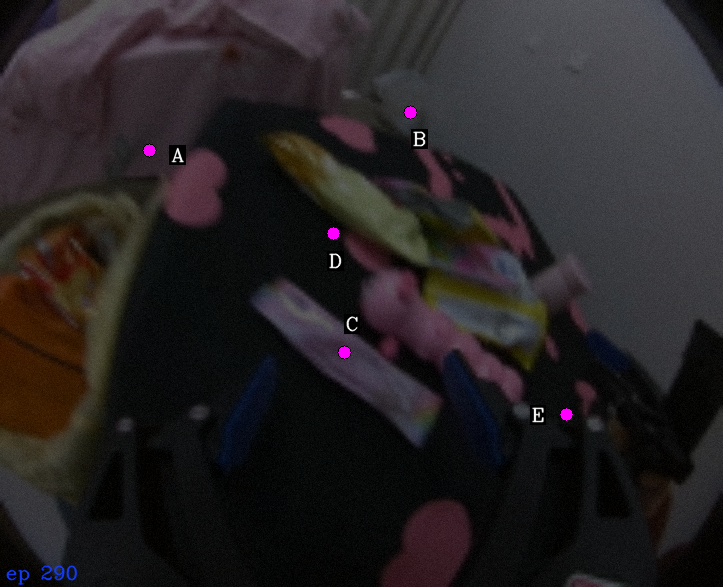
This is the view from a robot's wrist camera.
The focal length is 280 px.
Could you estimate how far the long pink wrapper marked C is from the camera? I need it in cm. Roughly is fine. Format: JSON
{"value_cm": 14}
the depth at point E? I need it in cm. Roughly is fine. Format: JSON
{"value_cm": 21}
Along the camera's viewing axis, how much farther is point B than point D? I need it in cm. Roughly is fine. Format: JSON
{"value_cm": 125}
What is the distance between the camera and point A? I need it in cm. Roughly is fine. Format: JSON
{"value_cm": 35}
